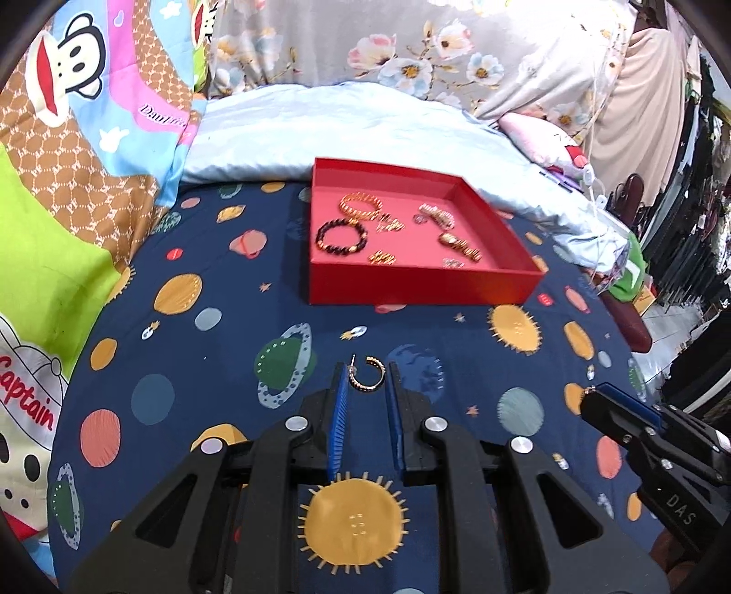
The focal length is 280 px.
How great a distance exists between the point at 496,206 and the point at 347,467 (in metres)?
0.487

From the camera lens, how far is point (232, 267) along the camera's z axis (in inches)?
10.06

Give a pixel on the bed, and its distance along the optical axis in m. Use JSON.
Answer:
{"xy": [206, 347], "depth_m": 0.191}

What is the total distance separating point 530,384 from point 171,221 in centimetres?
45.3

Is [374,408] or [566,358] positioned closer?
[374,408]

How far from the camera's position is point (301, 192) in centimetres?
37.6

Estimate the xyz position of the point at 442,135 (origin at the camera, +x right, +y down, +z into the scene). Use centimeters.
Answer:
(22.5, -47.4, 70.8)

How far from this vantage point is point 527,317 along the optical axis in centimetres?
27.7

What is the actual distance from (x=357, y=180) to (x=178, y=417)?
375 millimetres

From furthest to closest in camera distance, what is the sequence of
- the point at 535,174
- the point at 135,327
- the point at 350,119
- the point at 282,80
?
the point at 282,80 > the point at 535,174 > the point at 350,119 > the point at 135,327

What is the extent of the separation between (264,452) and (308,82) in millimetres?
1215

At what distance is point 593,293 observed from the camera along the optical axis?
35.5cm

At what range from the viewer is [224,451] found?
0.064 m

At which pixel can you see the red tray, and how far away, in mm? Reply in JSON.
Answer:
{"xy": [420, 288], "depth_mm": 243}

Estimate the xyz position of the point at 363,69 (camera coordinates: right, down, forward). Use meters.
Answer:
(-0.009, -0.895, 0.843)

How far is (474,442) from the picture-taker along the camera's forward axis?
6.8 centimetres

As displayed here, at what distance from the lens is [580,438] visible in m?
0.181

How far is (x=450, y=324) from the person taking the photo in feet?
0.826

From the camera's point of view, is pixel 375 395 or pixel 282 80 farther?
pixel 282 80
